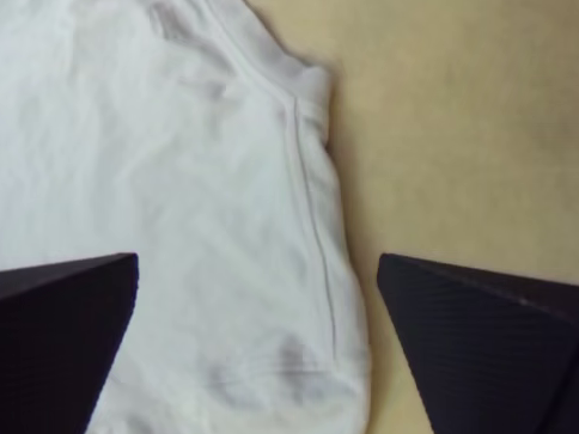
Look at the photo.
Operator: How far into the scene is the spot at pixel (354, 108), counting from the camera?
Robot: Roughly 196 millimeters.
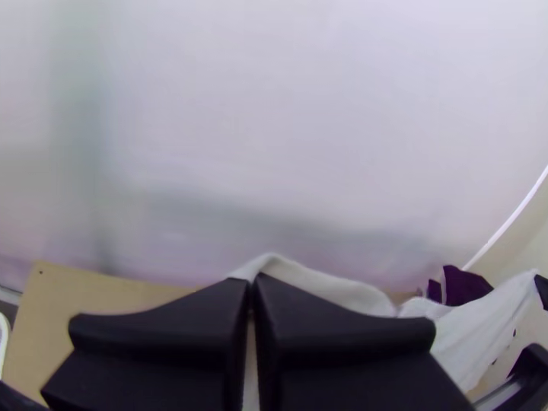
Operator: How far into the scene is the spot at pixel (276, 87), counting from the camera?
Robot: Roughly 339 millimeters.
